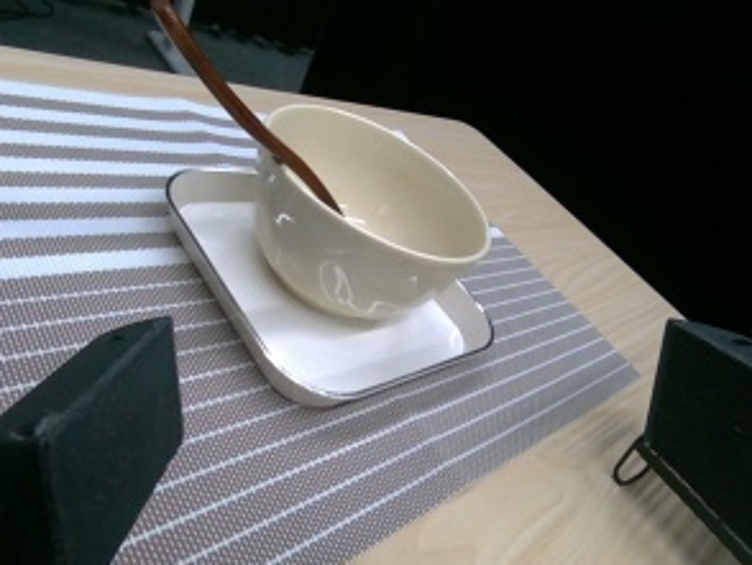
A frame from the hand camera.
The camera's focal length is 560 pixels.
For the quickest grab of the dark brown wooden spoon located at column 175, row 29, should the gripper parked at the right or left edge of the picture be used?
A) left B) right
A) left
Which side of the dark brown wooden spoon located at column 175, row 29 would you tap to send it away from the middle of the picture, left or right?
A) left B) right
B) right
